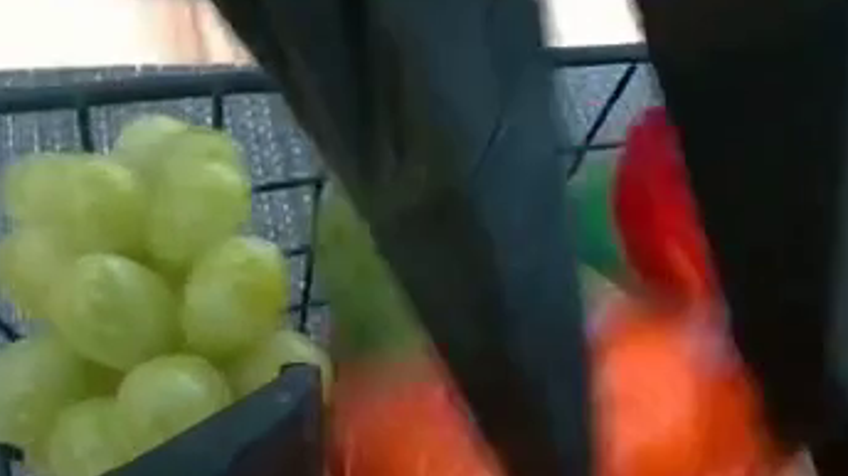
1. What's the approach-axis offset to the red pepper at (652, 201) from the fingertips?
Approximately 0.016 metres.
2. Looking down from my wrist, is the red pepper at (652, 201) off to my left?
No.
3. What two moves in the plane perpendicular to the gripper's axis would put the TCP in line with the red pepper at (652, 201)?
Right: 0.011 metres, then up: 0.023 metres.
